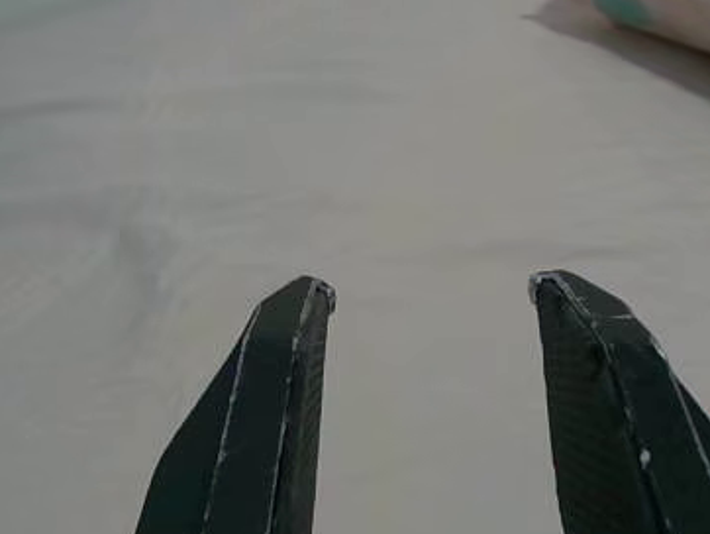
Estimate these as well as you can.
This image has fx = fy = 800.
proximity winner the spot at pixel (57, 460) vs the spot at pixel (516, 63):
the spot at pixel (57, 460)
depth of the spot at pixel (626, 446):
3 inches
sensor-to-spot at pixel (683, 91) distance:
18 inches
measured depth of the spot at pixel (130, 126):
23 inches
camera-nearest of the spot at pixel (573, 481) and the spot at pixel (40, 209):
the spot at pixel (573, 481)
